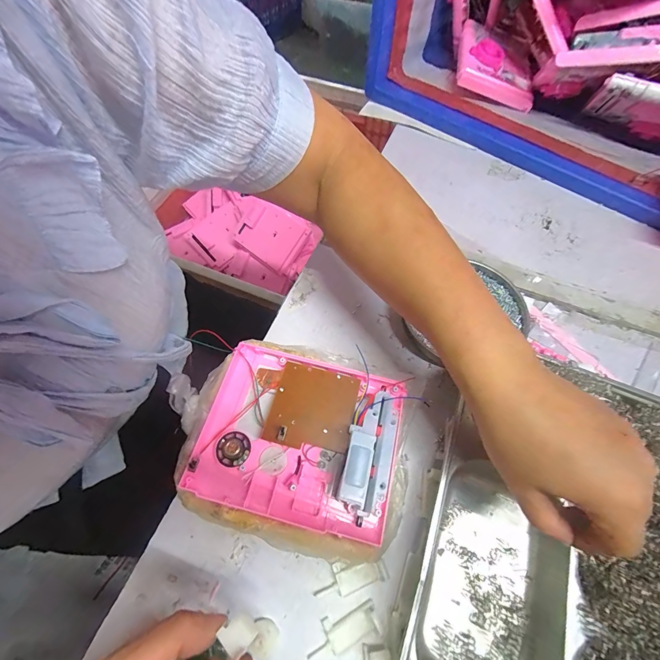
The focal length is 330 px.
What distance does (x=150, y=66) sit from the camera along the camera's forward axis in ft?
0.572

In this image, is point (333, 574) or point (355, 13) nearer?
point (333, 574)

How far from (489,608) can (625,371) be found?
0.282 metres

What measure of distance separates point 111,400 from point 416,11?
70.4 cm

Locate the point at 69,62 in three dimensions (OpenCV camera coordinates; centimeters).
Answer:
(-13.2, -13.5, 16.6)

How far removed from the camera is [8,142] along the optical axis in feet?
0.527

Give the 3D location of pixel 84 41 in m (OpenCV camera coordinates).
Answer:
(-0.121, -0.142, 0.161)

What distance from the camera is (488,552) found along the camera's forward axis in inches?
10.73

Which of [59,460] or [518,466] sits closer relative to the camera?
[518,466]

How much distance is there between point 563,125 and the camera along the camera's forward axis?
0.527 m

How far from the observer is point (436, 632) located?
25.0 centimetres

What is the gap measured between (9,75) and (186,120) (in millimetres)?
82

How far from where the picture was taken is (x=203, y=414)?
0.948 feet

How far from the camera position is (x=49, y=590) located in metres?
0.597

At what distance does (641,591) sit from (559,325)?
0.245 m

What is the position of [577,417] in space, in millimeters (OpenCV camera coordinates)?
(142, 50, 188)

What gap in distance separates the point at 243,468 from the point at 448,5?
0.780 m

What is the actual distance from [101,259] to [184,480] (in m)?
0.173

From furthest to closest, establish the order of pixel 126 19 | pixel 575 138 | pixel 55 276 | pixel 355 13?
pixel 355 13 > pixel 575 138 > pixel 55 276 > pixel 126 19

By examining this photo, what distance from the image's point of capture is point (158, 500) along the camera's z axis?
41.4 centimetres

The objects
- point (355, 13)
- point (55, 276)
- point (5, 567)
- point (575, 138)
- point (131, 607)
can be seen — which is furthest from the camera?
point (355, 13)

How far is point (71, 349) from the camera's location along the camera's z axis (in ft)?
0.682

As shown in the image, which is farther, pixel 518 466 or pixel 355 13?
pixel 355 13
